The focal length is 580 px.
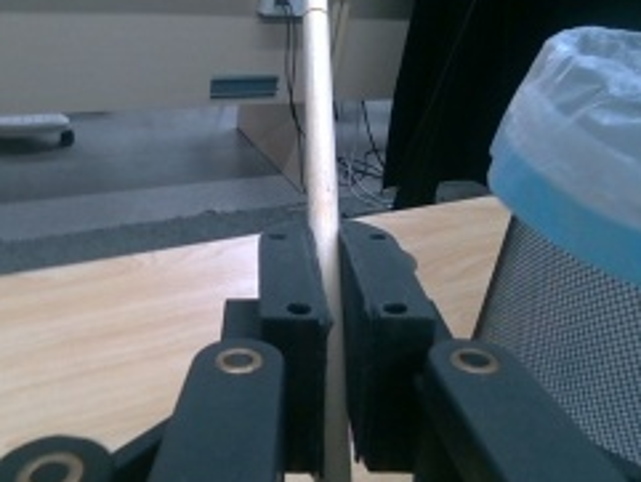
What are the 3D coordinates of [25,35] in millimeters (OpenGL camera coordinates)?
(-687, 478, -1268)

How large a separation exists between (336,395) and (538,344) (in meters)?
0.30

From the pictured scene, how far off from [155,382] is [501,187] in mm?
277

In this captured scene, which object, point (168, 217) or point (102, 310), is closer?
point (102, 310)

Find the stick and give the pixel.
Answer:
(315,89)

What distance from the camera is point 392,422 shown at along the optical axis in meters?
0.08

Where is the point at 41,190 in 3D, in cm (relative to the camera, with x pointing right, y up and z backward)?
(-84.6, 15.3, -166.2)

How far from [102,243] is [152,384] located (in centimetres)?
118.1

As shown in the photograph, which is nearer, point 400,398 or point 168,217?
point 400,398

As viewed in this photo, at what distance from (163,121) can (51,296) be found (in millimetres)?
1907

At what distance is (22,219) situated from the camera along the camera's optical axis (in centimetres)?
151.5

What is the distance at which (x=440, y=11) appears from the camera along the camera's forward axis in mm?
1487

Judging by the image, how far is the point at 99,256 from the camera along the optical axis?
144.8cm

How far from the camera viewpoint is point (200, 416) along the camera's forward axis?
6.0 cm

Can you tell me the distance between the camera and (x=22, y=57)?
128.8 cm

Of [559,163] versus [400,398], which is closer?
[400,398]

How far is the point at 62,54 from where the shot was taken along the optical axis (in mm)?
1331

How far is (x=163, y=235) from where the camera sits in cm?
157.8
